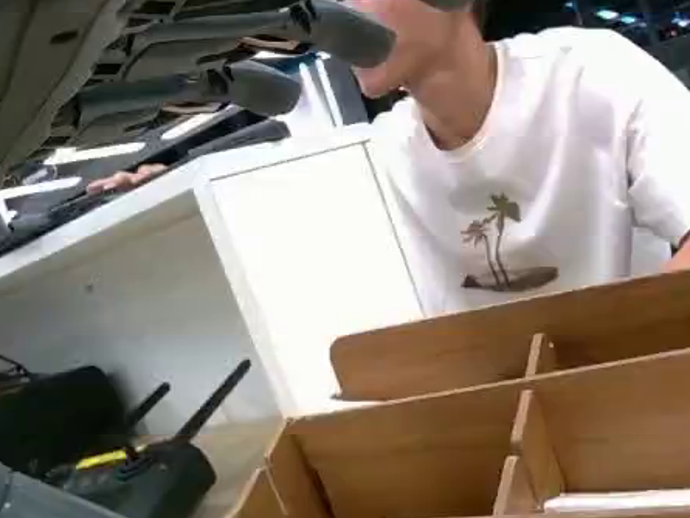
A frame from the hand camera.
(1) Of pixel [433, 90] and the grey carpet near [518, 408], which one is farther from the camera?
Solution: No grey carpet in view, so I can't say.
